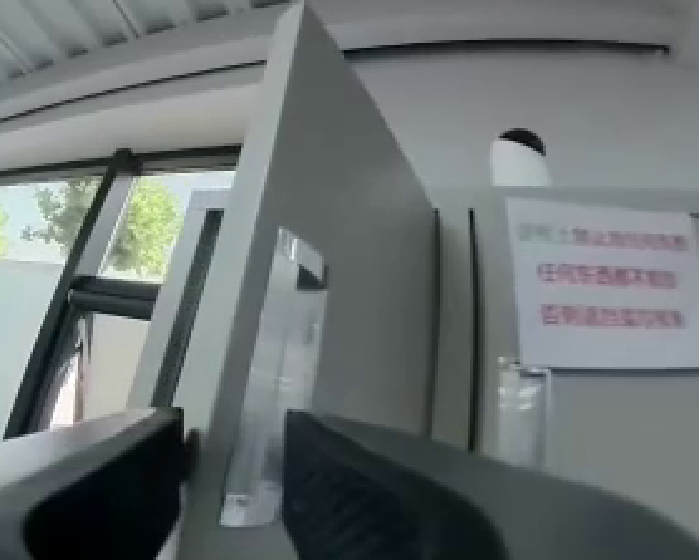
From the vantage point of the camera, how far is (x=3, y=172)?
162.8 centimetres

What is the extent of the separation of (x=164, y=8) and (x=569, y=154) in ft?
4.75

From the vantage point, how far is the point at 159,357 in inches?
14.22

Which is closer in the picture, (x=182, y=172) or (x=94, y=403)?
(x=94, y=403)

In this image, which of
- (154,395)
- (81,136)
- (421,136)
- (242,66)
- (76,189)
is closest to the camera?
(154,395)

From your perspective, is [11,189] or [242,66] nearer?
[242,66]

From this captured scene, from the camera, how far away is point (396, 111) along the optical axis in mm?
1056

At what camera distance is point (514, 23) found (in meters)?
1.01

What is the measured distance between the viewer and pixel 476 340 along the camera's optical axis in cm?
33.7

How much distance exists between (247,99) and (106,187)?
0.76 meters

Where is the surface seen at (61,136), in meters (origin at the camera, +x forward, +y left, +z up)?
(1.353, 1.325, 0.667)

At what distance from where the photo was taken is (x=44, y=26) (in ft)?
3.48

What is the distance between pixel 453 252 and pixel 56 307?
1.42 metres

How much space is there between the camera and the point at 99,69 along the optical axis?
115.6cm

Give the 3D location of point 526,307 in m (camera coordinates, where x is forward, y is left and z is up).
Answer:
(0.332, -0.151, -0.025)

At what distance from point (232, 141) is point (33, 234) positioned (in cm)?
117.8

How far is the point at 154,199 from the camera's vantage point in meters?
1.45

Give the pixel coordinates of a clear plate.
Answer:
[270,362]
